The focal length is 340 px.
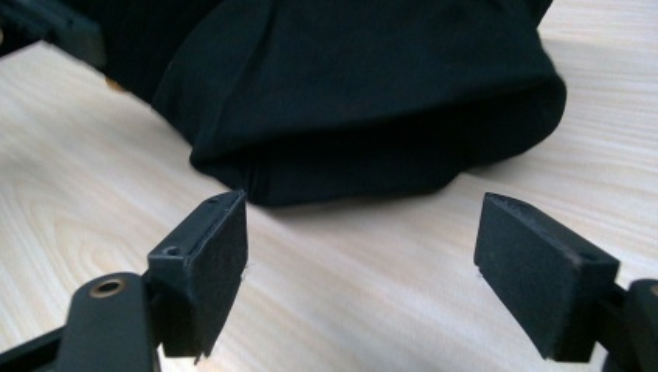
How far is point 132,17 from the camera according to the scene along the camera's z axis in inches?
6.83

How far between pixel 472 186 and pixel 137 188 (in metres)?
0.224

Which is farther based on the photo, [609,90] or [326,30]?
[609,90]

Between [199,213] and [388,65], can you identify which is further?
[388,65]

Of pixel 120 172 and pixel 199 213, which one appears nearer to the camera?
pixel 199 213

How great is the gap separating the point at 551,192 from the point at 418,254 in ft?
0.275

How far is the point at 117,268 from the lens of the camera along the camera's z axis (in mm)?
193

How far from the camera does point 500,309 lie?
0.475 ft

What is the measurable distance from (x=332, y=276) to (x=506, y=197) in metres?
0.098

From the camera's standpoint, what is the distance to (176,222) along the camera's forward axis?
0.687ft

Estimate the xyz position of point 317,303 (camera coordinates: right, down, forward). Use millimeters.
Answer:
(-5, 55, 158)

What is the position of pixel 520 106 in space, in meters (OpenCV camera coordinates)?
(0.094, -0.039, 0.164)

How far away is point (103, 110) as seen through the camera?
33.1 centimetres

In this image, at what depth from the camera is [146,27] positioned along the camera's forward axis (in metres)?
0.177

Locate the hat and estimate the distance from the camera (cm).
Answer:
(365, 86), 15.8 cm

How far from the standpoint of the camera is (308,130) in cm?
16.0

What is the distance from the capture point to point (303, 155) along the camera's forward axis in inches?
7.50

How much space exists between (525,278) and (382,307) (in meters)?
0.085
